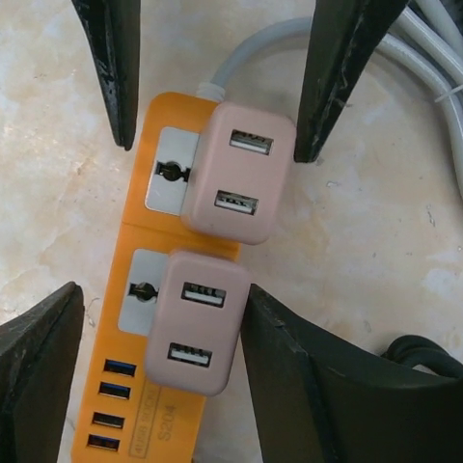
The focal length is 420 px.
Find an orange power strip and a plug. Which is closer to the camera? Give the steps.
Orange power strip: at (141, 417), depth ≈ 16.5 cm
Plug: at (237, 176), depth ≈ 12.1 cm
Compare the depths: 12.1 < 16.5
Answer: plug
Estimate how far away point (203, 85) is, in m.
0.187
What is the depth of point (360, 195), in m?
0.200
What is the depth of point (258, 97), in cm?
19.7
